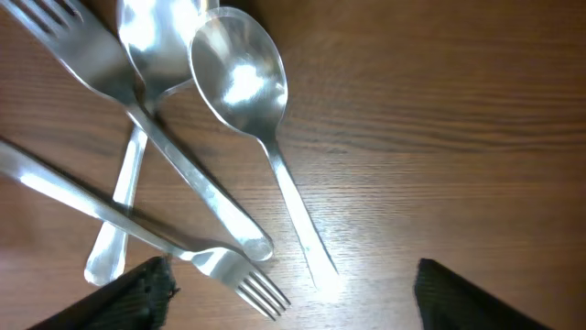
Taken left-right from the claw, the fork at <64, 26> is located 102 millimeters to the left.
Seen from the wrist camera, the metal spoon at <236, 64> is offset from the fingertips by 28 millimeters to the left.
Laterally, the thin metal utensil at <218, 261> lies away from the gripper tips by 47 millimeters to the left.
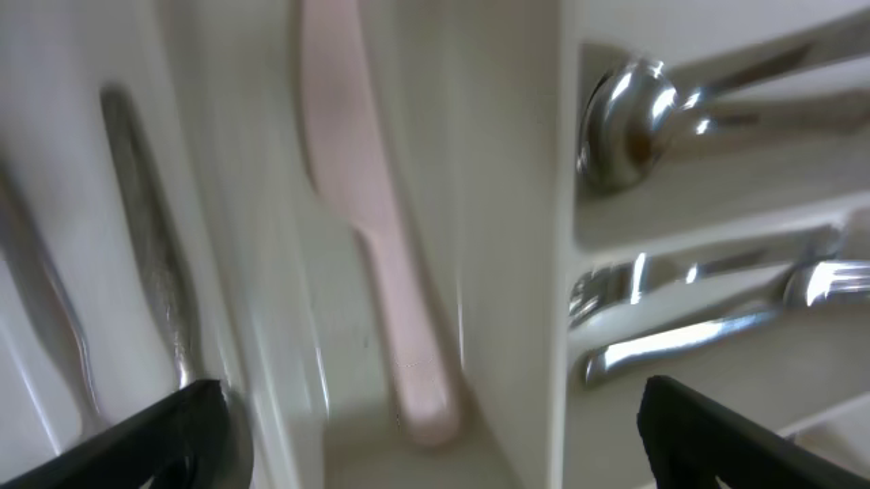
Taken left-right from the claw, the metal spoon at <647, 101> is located 73 millimeters to the right.
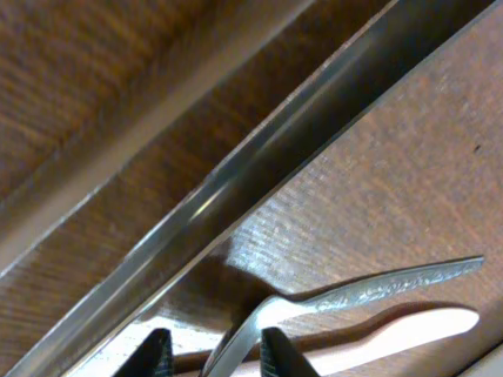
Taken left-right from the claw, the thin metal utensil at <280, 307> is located 19 millimeters to the right.
